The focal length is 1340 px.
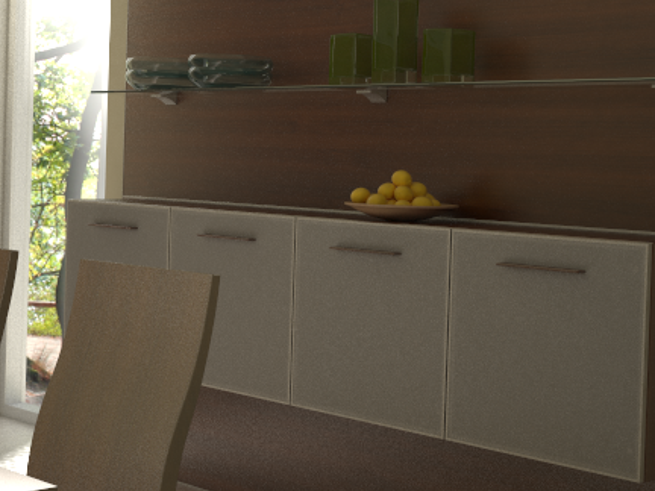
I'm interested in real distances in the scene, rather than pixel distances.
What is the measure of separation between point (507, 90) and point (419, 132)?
0.38 metres

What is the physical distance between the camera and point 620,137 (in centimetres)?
359

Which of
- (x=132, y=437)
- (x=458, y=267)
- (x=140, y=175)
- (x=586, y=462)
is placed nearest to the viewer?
(x=132, y=437)

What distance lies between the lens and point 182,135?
4.97m

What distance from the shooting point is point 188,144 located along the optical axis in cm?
495

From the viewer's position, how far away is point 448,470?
4.07 meters

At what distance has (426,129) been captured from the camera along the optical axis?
4098 mm

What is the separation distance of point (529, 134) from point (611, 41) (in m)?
0.37

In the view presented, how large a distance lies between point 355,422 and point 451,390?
81cm

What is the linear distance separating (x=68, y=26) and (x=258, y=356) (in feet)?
7.42

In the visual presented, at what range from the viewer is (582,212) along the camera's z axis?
3688 mm

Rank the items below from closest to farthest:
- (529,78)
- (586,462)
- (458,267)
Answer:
(586,462)
(458,267)
(529,78)

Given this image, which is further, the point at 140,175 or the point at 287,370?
the point at 140,175

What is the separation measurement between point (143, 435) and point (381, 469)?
2183mm

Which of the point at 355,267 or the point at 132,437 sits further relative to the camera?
the point at 355,267

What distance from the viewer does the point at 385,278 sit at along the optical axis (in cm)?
376

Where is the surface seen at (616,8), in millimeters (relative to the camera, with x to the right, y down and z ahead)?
(781, -642, 3590)

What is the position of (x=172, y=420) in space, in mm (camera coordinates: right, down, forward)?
(-245, 276, 2147)

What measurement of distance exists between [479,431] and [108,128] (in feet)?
8.03

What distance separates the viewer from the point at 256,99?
4669 millimetres

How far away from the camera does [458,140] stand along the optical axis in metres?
4.01

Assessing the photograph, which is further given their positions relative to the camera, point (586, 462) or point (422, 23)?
point (422, 23)

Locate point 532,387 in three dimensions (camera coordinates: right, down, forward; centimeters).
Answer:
(52, 36, 340)
